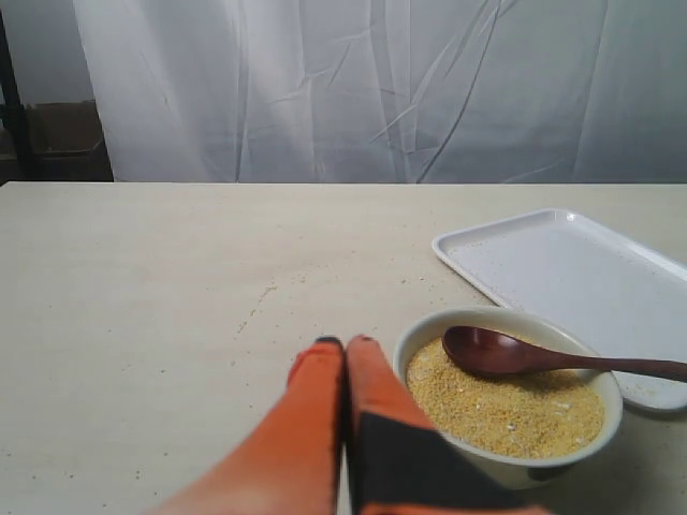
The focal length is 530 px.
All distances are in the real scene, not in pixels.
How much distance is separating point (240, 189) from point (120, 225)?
0.539ft

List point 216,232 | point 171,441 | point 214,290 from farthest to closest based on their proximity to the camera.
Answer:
point 216,232
point 214,290
point 171,441

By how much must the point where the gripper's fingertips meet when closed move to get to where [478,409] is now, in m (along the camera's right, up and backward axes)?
(0.085, -0.079, -0.217)

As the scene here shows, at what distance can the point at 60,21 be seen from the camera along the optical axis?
80.7 cm

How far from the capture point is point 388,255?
56.0 cm

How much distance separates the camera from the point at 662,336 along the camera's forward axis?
1.446 feet

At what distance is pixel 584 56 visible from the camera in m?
0.741

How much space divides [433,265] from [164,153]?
0.508 m

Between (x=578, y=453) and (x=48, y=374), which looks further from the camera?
(x=48, y=374)

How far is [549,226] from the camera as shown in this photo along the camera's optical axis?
61.5 cm

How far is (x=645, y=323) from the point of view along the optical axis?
0.457 meters

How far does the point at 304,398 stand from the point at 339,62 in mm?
729

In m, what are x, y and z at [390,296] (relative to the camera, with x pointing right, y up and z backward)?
(0.046, -0.059, -0.494)

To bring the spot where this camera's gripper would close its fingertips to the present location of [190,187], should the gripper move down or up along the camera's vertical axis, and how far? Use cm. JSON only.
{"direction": "up", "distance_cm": 9.6}

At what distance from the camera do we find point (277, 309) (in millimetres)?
476

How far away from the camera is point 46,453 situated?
0.349 metres

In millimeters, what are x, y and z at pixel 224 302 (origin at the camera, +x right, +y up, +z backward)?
(-108, -63, -488)

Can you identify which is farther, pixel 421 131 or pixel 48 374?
pixel 421 131

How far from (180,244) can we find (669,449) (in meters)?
0.478

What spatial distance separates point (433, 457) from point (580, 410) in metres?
0.297

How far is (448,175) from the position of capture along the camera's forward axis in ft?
2.765

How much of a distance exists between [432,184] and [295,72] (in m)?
0.259

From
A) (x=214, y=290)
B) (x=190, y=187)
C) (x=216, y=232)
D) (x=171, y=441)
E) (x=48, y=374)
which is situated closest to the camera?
(x=171, y=441)

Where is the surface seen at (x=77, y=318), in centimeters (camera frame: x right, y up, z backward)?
(-23.3, -7.5, -47.2)

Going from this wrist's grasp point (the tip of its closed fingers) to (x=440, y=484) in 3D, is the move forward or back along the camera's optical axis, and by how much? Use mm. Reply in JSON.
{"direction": "back", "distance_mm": 54}

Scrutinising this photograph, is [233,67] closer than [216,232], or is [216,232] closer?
[216,232]

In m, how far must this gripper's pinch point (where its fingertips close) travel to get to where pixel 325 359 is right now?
0.020
